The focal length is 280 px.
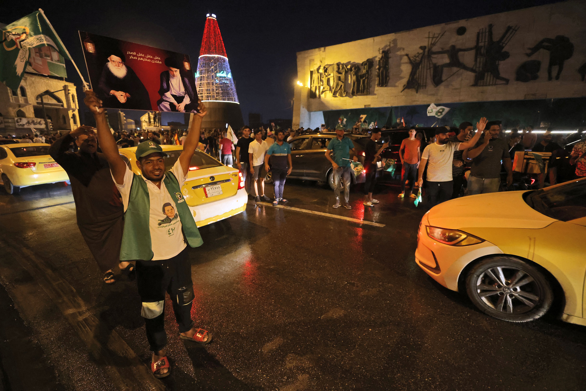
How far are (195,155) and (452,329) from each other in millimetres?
4676

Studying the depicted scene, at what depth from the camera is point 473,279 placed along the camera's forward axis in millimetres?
2871

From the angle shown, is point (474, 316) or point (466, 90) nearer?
point (474, 316)

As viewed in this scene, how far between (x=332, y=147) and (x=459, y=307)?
4.21 meters

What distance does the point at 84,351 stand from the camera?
95.6 inches

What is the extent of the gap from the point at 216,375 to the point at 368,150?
5.70m

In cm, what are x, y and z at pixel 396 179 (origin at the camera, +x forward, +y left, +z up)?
(1000, -368, 56)

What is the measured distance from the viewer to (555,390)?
1.98m

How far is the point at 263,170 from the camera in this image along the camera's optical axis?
7527 mm

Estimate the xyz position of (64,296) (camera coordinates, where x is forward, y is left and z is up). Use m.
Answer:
(3.27, 2.65, -1.17)

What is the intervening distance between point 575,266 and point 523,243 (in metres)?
0.38

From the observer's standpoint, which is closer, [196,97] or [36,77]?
[196,97]

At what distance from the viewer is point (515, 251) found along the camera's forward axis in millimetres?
2602

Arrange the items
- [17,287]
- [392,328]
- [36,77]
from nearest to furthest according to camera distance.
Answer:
[392,328]
[17,287]
[36,77]

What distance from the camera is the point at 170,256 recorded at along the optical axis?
2.11m

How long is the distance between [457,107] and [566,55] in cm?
1938

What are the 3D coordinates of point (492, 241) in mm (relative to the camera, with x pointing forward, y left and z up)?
(2717, -1928, -446)

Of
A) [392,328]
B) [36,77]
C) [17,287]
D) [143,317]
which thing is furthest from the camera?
[36,77]

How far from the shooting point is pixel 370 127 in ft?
85.9

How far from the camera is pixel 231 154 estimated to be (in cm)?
1145

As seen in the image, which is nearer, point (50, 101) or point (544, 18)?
point (544, 18)

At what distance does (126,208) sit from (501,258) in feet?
10.7

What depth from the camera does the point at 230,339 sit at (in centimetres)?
255
